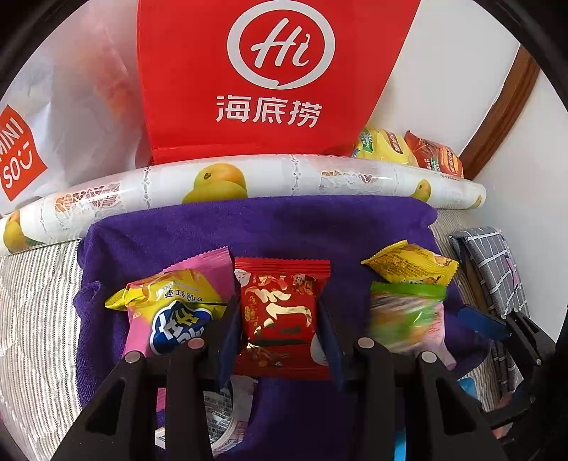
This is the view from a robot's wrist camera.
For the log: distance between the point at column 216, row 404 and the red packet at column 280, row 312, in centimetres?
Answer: 5.8 centimetres.
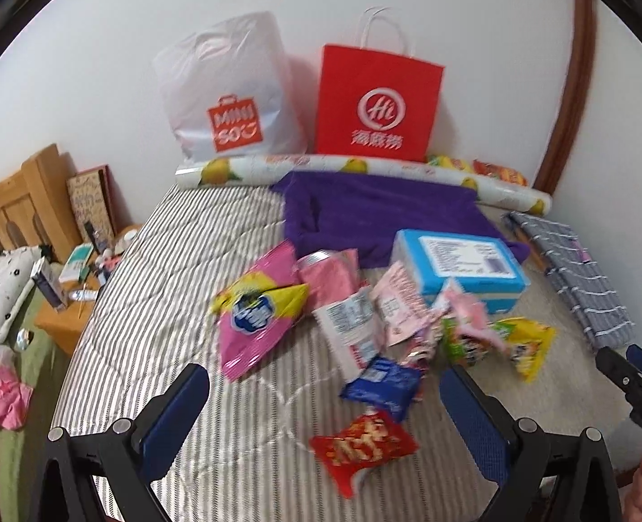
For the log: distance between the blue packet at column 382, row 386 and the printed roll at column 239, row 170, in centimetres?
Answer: 41.0 centimetres.
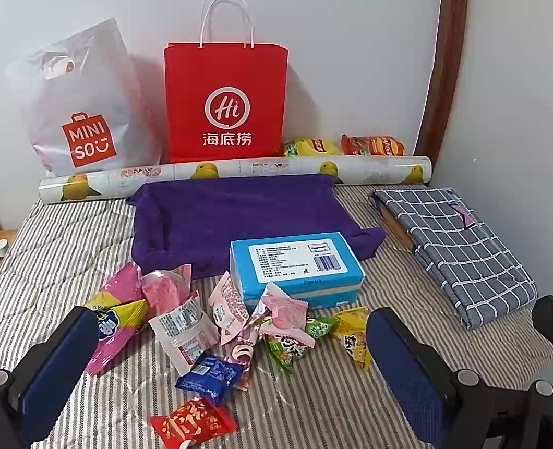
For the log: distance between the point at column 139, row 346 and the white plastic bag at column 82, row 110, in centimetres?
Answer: 40.5 centimetres.
